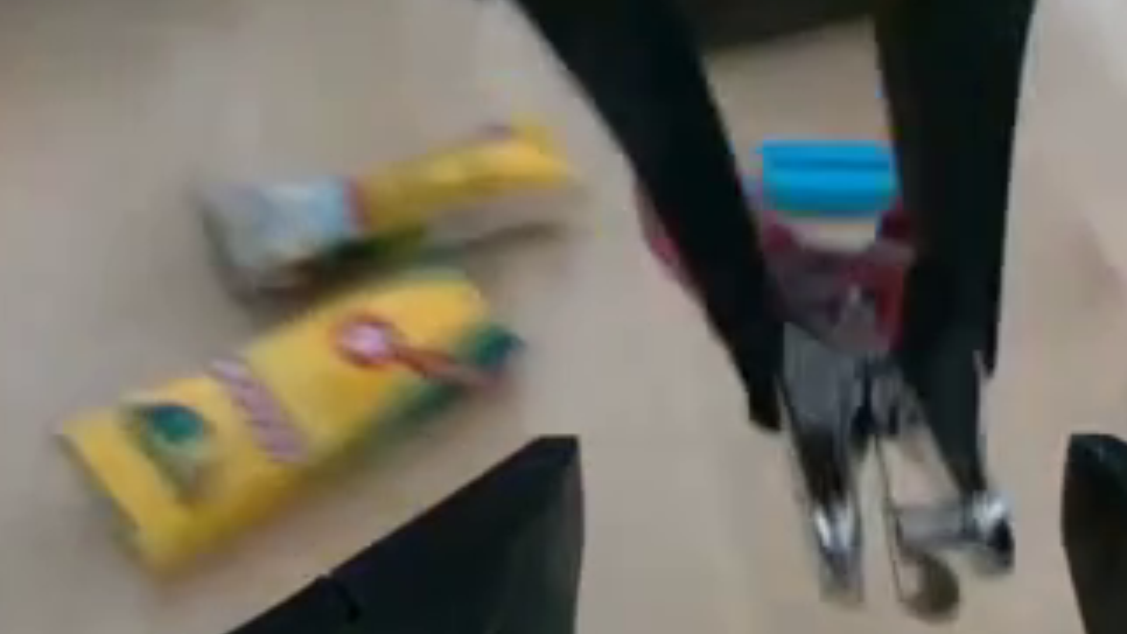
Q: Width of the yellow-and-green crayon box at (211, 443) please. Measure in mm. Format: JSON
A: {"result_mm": 32}
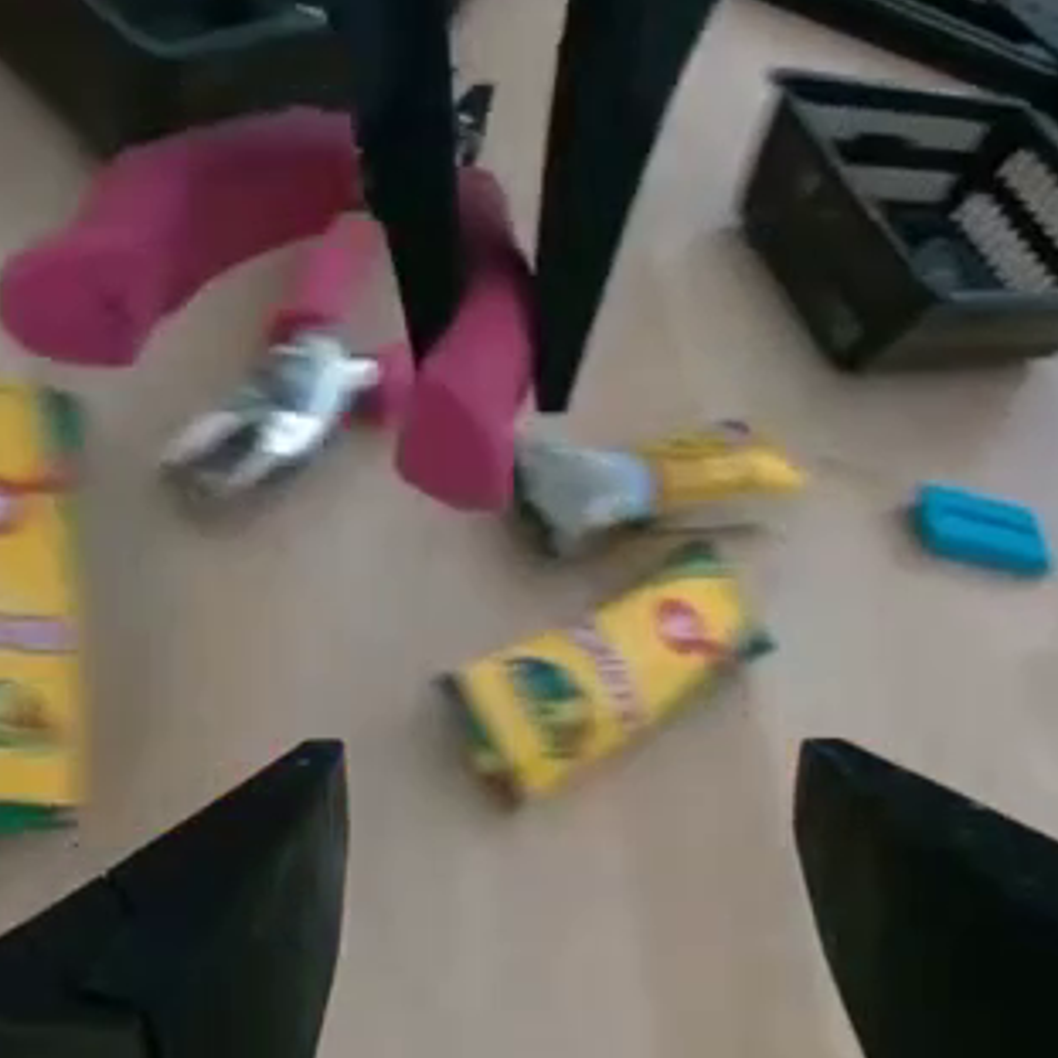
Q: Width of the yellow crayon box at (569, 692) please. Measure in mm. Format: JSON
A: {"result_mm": 28}
